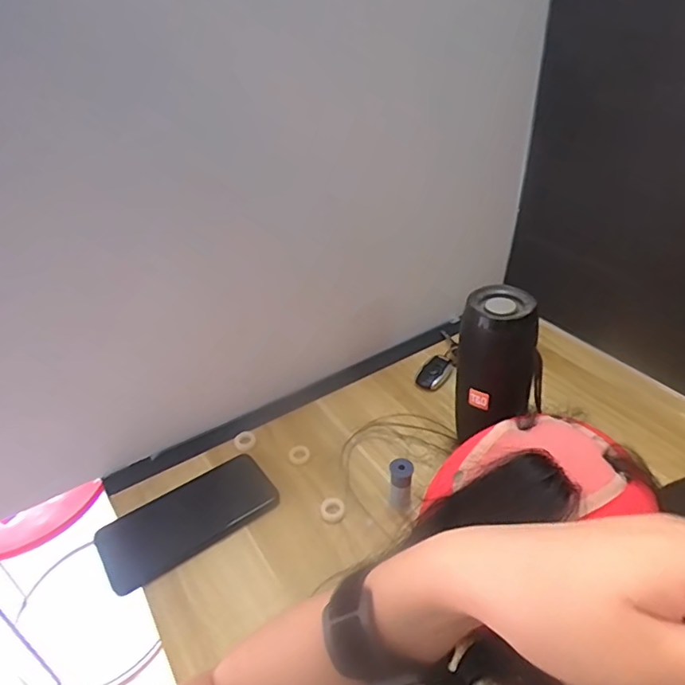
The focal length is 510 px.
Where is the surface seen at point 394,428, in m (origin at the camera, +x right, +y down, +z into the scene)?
(0.060, 0.098, 0.585)

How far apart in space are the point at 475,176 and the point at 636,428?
0.346 meters

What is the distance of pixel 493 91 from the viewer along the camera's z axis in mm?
576

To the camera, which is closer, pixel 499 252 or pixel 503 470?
pixel 503 470

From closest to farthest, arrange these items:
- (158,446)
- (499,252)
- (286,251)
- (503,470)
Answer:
(503,470)
(286,251)
(158,446)
(499,252)

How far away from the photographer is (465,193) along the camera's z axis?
633 mm

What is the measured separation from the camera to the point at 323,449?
56.1cm

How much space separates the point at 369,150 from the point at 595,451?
0.326 m

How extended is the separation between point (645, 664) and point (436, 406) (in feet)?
1.491

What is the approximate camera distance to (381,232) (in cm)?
56.8

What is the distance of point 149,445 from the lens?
55.5 cm

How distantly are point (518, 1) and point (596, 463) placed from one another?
47.9 cm

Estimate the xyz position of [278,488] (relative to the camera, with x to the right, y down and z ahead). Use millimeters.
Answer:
(-65, 147, 515)

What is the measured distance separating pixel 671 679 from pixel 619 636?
1.7 cm

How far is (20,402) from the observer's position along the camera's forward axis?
0.420 metres

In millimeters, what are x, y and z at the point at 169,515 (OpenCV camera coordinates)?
(-167, 167, 493)

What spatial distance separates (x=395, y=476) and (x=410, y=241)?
282 millimetres

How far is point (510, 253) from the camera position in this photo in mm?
723

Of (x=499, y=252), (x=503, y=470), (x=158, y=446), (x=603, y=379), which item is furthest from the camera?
(x=499, y=252)

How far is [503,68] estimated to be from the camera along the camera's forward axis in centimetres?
57.3

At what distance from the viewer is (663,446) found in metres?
0.550

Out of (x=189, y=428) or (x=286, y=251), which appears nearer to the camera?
(x=286, y=251)
